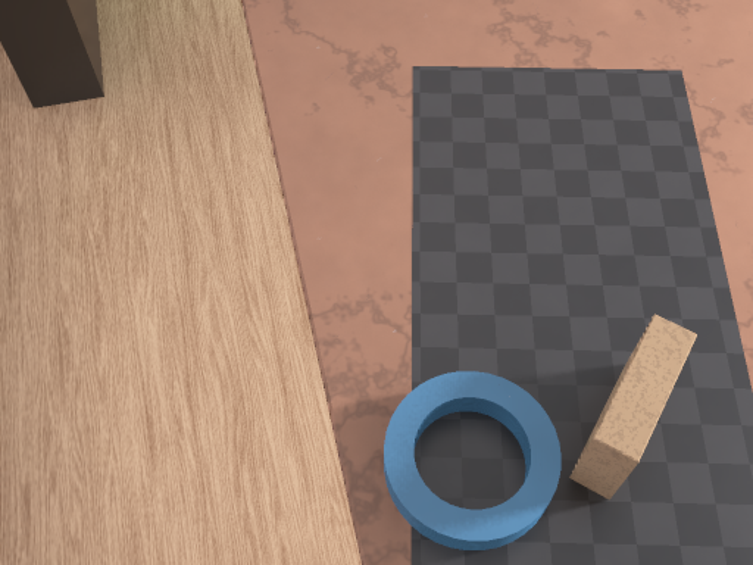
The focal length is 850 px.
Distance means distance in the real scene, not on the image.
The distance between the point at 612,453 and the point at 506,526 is 8 centimetres.
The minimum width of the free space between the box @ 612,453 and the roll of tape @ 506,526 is 1 centimetre.
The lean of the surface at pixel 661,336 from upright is 90°.
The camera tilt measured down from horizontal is 59°.
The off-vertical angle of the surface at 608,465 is 0°.
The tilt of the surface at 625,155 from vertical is 90°.
